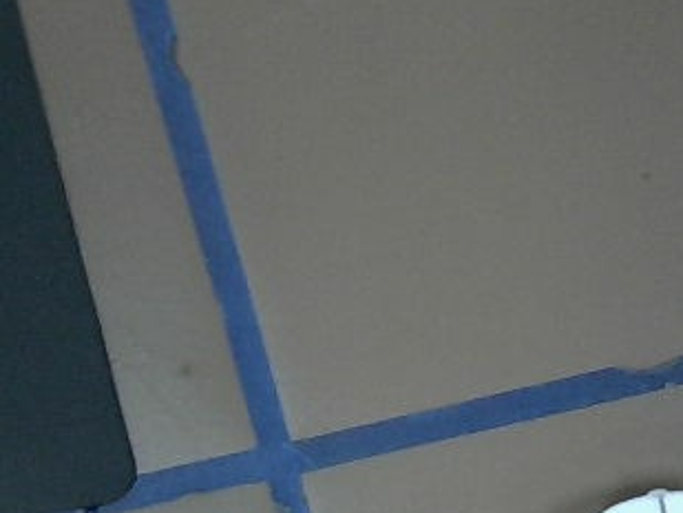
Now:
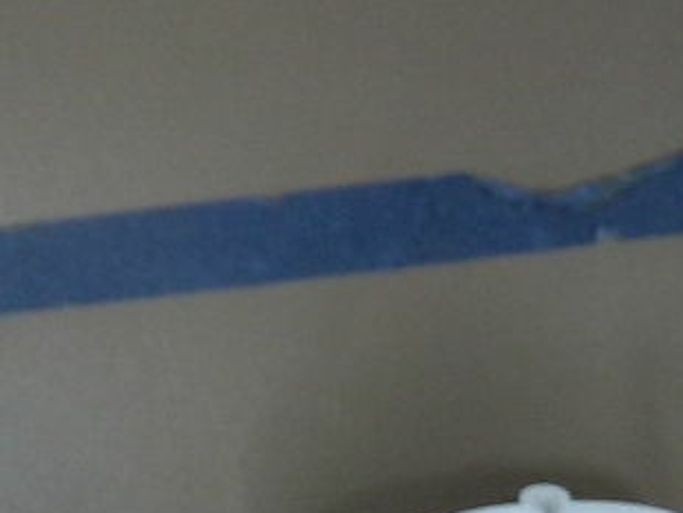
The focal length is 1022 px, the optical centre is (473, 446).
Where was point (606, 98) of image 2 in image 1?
[662, 334]
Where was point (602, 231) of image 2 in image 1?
[667, 383]
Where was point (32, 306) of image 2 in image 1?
[447, 437]
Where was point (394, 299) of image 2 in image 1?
[587, 419]
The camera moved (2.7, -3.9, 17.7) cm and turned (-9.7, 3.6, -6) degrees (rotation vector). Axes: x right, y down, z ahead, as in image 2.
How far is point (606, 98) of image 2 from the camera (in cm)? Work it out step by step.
Same point in image 1: (662, 334)
Lens distortion: small
With the camera's turn undone = (662, 334) rotated by (9.7, -3.6, 6) degrees = (621, 174)
Parallax in y = 174 - 98 = 76 px
Pixels from centre = 174 - 446 = -272 px
Depth = (focal length · move down - pixels from centre · move ahead) / parallax = (1022 · (-3.9) - (-272) · 17.7) / 76 = (-3985.8 - (-4814.4)) / 76 = 828.6 / 76 = 10.9 cm
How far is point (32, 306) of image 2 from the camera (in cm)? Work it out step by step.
Same point in image 1: (447, 437)
Lens distortion: small
With the camera's turn undone = (447, 437) rotated by (9.7, -3.6, 6) degrees = (392, 256)
Parallax in x = 392 - 32 = 360 px
Pixels from centre = 392 - 473 = -81 px
Depth = (focal length · move right - pixels from centre · move ahead) / parallax = (1022 · 2.7 - (-81) · 17.7) / 360 = (2759.4 - (-1433.7)) / 360 = 4193.1 / 360 = 11.6 cm
